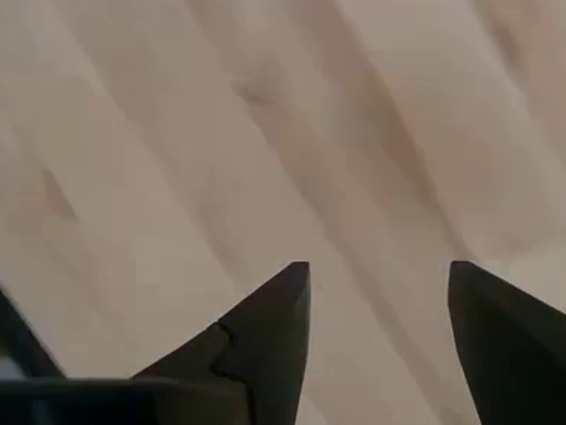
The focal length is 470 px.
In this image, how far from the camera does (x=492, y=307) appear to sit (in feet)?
0.26

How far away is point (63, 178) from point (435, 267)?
0.515ft

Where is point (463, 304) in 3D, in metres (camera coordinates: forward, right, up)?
(0.093, 0.037, -0.019)

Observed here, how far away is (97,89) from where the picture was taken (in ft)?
0.64

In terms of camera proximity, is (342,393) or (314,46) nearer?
(314,46)

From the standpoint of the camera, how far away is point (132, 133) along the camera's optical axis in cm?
19.7

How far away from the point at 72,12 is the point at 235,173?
0.288ft

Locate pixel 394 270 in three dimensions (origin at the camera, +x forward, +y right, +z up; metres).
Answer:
(0.185, 0.045, -0.023)

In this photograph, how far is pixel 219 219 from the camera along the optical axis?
0.647 ft

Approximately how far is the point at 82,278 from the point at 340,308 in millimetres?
113

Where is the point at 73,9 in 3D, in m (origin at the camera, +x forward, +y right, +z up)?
(0.191, -0.080, 0.078)

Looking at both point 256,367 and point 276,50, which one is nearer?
point 256,367

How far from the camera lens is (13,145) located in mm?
210

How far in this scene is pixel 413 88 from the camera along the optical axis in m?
0.17

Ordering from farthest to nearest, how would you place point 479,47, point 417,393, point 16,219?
point 16,219
point 417,393
point 479,47

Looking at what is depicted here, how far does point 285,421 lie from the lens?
0.268 feet

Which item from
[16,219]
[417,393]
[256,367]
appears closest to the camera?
[256,367]

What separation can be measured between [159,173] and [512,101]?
13.9 cm

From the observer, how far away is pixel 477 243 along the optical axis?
17.5cm

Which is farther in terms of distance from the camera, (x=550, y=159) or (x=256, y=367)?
(x=550, y=159)

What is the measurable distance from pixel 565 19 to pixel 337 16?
0.08 metres

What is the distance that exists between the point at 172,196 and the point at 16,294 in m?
0.09

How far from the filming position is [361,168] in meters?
0.18
